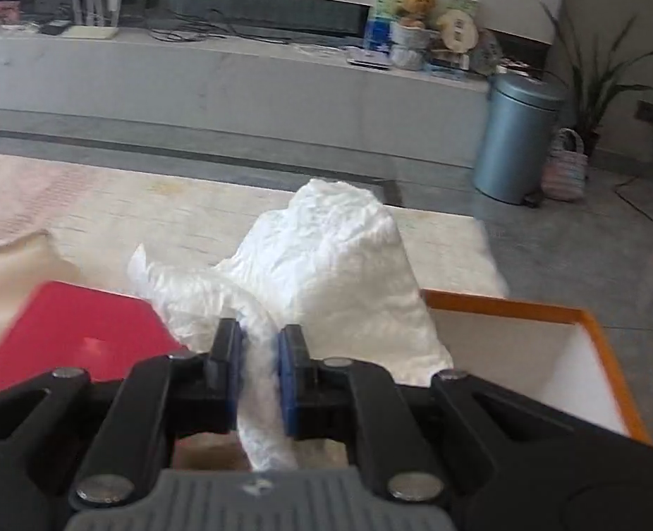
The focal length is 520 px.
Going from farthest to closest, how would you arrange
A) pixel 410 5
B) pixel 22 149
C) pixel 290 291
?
pixel 410 5 > pixel 22 149 > pixel 290 291

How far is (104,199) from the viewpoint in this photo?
2.019 ft

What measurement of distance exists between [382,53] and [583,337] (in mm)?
1650

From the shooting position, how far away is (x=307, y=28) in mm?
1828

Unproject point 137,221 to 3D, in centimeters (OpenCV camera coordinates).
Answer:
(-22.0, -5.0, 58.9)

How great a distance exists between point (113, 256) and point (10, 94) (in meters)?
1.641

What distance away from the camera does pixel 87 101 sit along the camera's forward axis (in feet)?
5.639

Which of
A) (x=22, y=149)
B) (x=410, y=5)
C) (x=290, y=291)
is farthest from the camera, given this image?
(x=410, y=5)

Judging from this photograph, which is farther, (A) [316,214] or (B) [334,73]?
(B) [334,73]

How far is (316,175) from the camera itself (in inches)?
65.28

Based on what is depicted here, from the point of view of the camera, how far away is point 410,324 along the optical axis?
0.501 feet

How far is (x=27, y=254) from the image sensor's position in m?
0.462

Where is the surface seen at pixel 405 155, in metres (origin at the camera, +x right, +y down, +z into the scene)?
(0.286, -0.385, 1.841)

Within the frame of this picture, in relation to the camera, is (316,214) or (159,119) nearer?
(316,214)

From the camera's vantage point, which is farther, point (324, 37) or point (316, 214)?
point (324, 37)

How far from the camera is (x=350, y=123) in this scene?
1778 mm

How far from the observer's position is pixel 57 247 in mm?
521

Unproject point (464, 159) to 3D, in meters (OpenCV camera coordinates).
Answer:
(0.503, -0.374, 1.839)

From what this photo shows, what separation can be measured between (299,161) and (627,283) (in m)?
1.131

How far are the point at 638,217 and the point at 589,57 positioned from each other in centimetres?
66.5

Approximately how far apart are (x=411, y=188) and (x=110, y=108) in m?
1.101

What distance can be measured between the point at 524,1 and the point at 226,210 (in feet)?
5.513

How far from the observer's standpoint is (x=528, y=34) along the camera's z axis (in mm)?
1808
